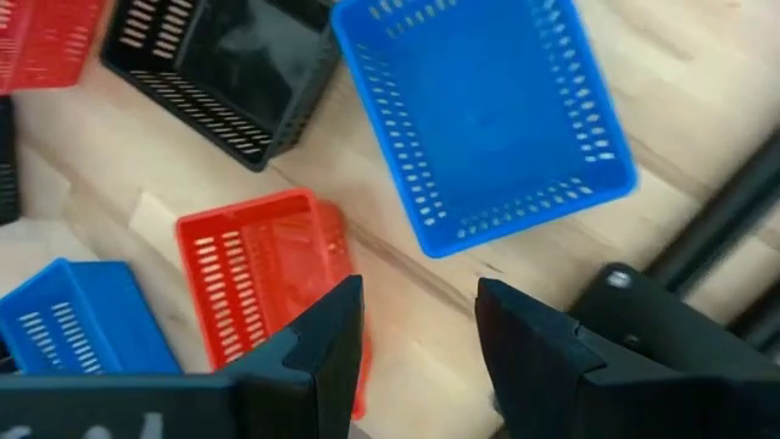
Query: In the picture, is the blue basket at column 483, row 92 further left or further right than the red basket at column 263, row 245?
Result: Right
Query: Is the black basket at column 232, row 60 farther from the gripper's fingertips than 43 cm, taking the shortest straight path?
Result: No
Query: In this photo, would you say the blue basket at column 483, row 92 is down or up from the red basket at column 263, row 245?
Result: Up
Query: Would a 10 cm forward shift leave the gripper's fingertips short of the red basket at column 263, row 245?
Result: Yes
